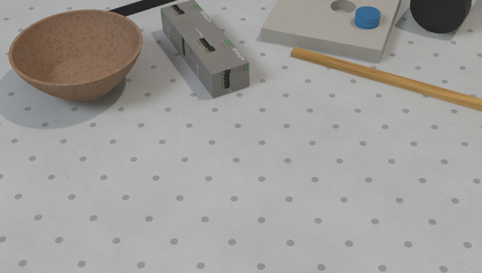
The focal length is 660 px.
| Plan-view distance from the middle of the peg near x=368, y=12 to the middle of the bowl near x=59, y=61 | 22.7cm |
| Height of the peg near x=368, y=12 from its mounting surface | 0.9cm |
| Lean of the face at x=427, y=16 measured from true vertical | 0° |
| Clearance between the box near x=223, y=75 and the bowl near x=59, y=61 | 3.3cm |
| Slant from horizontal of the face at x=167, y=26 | 90° |
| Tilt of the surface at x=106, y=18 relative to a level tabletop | 68° |
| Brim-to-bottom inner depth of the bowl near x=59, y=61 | 2.8cm |
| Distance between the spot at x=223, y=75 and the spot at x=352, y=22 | 12.7cm |
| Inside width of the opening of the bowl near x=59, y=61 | 9.0cm |
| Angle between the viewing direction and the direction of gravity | 47° |
